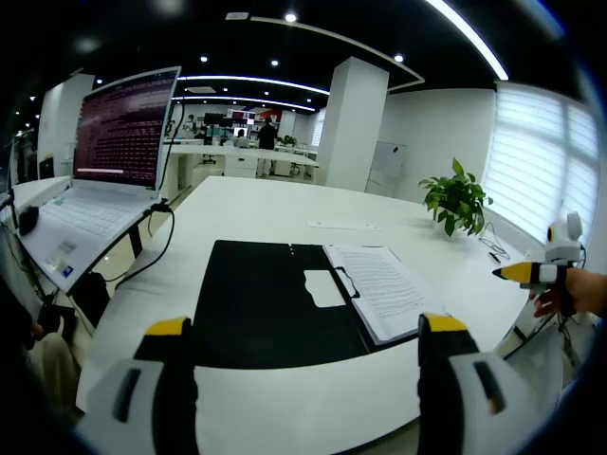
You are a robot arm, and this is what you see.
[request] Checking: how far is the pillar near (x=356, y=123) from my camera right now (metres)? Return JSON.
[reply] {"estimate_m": 2.458}
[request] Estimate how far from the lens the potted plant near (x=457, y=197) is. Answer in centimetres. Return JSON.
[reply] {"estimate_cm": 67.6}
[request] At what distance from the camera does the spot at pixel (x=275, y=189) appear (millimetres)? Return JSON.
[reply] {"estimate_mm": 1038}
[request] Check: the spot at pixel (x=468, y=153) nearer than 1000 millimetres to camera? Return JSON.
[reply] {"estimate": false}
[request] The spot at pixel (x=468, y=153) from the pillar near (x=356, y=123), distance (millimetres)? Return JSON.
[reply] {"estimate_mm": 1608}
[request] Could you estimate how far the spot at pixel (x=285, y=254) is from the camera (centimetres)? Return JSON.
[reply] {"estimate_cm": 46.1}
